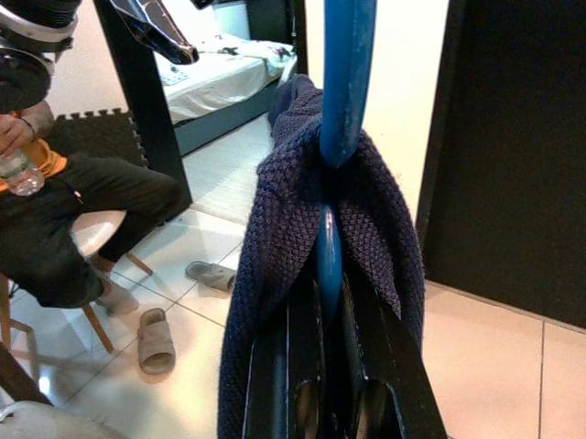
Tell me how far into the scene the seated person at [64, 202] sits, measured from the camera. Report lengths in cm. Answer: 96.4 cm
Tell me how far into the scene the hook at [343, 82] sits, measured from the camera. Report lengths in cm. Answer: 6.5 cm
Tell me how far into the scene the spot at pixel [85, 375] sits, measured from the camera. Report lengths in cm. Answer: 105.7 cm
Tell me how far into the scene the spot at pixel [359, 307] sits, measured from the camera. Report lengths in cm. Answer: 7.5 cm
